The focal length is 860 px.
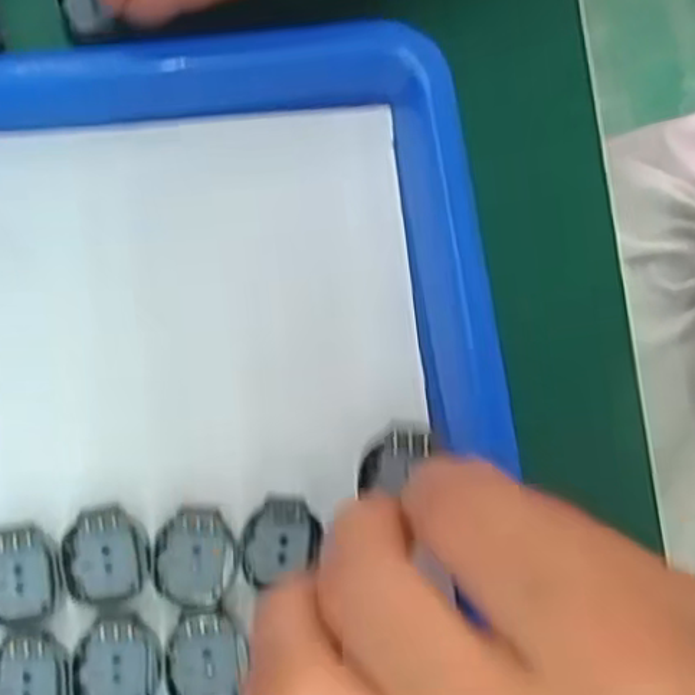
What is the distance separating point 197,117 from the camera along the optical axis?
0.921 ft

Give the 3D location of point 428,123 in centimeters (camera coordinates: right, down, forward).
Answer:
(2.5, -7.2, 27.7)

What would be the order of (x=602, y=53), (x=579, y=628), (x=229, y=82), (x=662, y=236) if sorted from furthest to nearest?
(x=602, y=53) > (x=662, y=236) > (x=229, y=82) > (x=579, y=628)

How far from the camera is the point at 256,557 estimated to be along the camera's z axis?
252 mm

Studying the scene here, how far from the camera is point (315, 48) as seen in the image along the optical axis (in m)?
0.272

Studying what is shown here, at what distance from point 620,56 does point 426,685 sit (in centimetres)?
111.2

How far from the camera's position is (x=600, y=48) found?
1125mm

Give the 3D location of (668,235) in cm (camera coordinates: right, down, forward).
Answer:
(13.2, -4.7, 37.4)

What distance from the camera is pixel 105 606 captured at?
9.57 inches

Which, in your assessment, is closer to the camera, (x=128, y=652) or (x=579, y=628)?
(x=579, y=628)

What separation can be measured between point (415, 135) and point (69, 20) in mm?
123

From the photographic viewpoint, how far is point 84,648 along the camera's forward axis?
9.46 inches

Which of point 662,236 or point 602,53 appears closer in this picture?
point 662,236

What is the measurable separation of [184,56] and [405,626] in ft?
0.614

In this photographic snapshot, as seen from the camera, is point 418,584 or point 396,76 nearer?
point 418,584

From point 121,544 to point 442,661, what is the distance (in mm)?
120

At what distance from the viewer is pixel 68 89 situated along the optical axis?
0.265m

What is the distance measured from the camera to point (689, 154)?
0.397m

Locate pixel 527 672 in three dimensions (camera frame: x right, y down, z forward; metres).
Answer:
(0.032, 0.059, 0.160)

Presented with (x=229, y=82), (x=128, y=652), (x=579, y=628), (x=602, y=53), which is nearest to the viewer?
(x=579, y=628)

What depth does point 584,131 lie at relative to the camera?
1.024 ft

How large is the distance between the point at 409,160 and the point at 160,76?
85mm

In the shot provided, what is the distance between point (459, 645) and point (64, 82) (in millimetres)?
204
